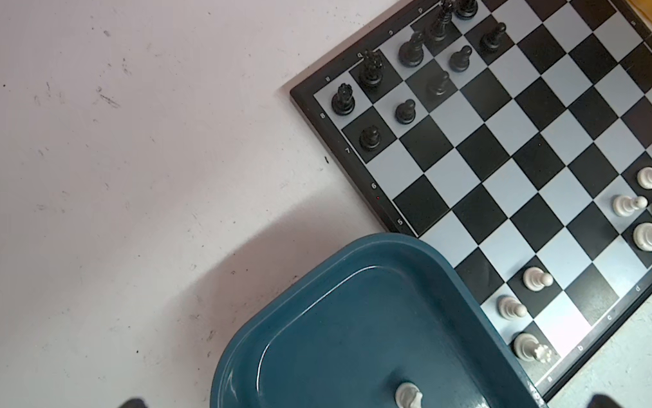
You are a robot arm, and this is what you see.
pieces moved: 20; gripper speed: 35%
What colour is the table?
Pale, off-white
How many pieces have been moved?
20 pieces
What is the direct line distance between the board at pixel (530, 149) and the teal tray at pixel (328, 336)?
Around 20.5cm
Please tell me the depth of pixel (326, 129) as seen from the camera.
Around 32.9cm
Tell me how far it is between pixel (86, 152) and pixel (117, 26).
Around 9.8cm
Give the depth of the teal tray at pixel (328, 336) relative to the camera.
Around 31.9cm
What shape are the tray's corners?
The tray's corners are rounded.
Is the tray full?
No, it is mostly empty, with one piece in view.
